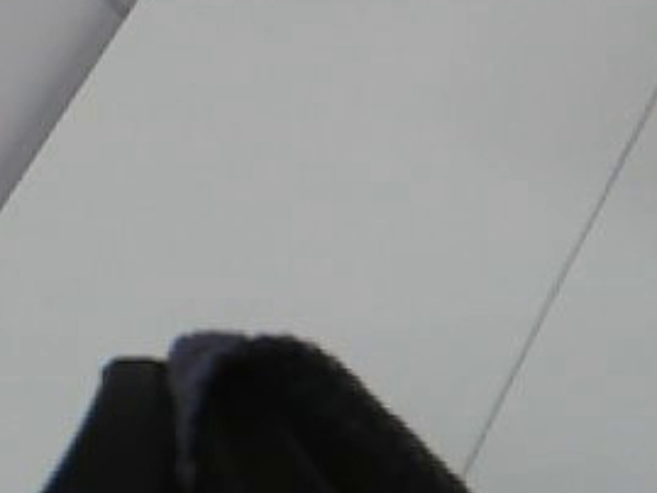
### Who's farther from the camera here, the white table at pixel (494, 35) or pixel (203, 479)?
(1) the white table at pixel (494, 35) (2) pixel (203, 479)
(1) the white table at pixel (494, 35)

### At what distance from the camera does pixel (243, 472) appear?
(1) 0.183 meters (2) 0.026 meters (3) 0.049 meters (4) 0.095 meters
(4) 0.095 meters

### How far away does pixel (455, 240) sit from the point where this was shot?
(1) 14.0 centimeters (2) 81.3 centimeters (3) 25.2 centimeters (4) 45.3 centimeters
(2) 81.3 centimeters

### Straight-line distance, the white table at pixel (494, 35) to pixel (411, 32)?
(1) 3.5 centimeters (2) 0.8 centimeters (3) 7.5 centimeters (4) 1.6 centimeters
(3) 7.5 centimeters

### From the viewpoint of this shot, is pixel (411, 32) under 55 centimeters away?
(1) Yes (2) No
(2) No

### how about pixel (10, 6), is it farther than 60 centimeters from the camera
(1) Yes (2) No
(1) Yes

